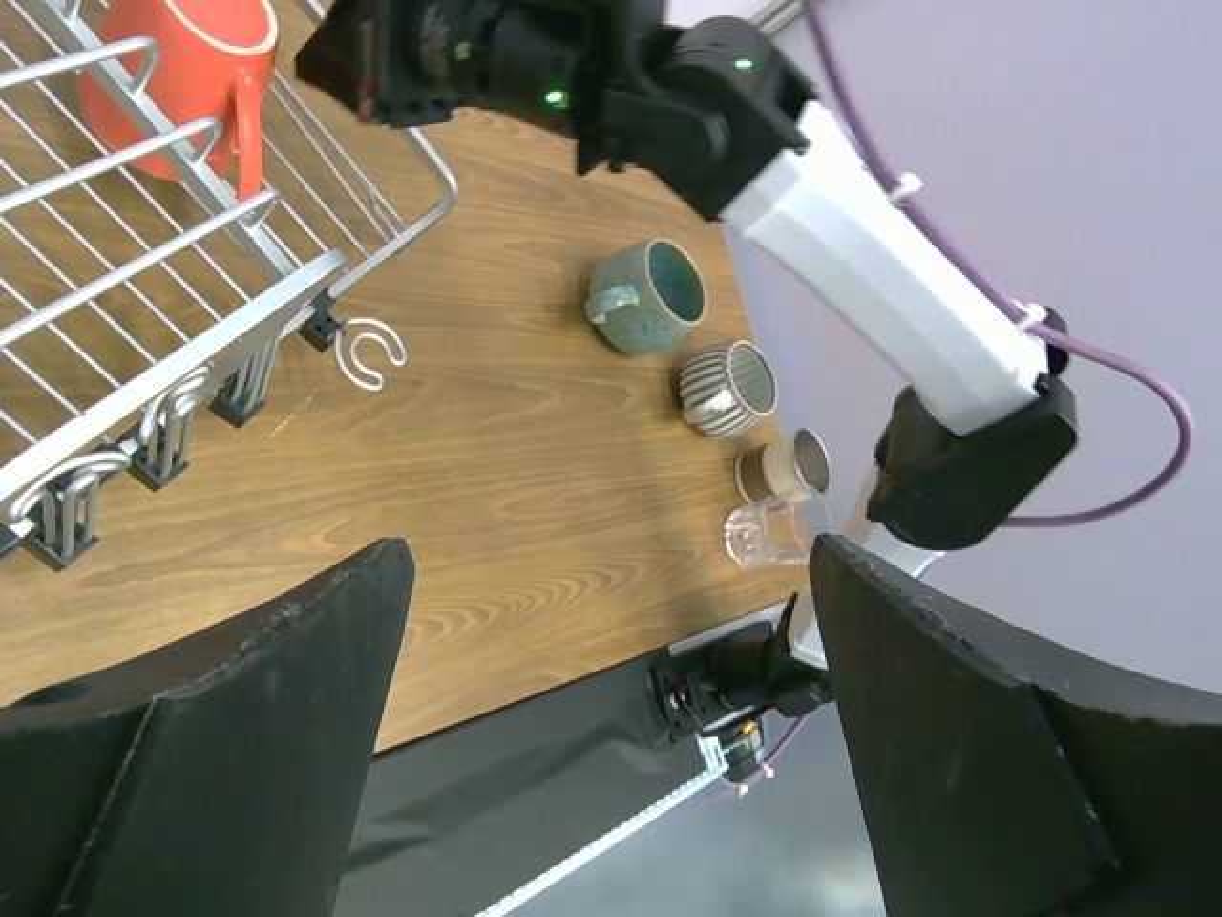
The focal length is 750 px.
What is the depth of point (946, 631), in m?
0.09
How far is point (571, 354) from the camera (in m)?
0.71
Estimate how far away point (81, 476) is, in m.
0.29
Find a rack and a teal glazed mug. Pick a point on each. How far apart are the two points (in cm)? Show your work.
Rack: pixel (155, 295), depth ≈ 43.5 cm
Teal glazed mug: pixel (646, 300), depth ≈ 69.3 cm
Difference in the image plane ≈ 30.3 cm
Depth difference = 69.3 − 43.5 = 25.8 cm
Total distance = √(difference in the image plane² + depth difference²) = √(30.3² + 25.8²) = 39.8 cm
